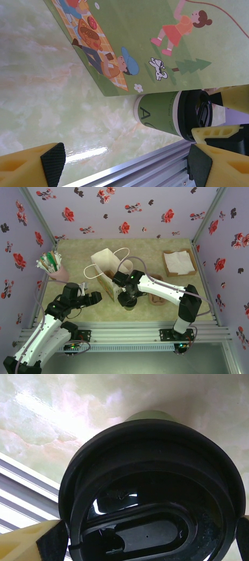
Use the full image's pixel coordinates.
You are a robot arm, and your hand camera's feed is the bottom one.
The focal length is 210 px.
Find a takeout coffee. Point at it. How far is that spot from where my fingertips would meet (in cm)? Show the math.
Where the fingertips would meet: pixel (151, 527), depth: about 9.3 cm
Takeout coffee: pixel (152, 477), depth: about 8.2 cm
Forward = object depth - fingertip depth = 8.2 - 9.3 = -1.1 cm
Right of the fingertips: about 0.0 cm
Down from the fingertips: about -2.4 cm
Straight-line distance = sqrt(forward^2 + right^2 + down^2) = sqrt((-1.1)^2 + 0.0^2 + (-2.4)^2) = 2.6 cm
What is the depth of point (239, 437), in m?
0.202
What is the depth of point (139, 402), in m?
0.192
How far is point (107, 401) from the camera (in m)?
0.192
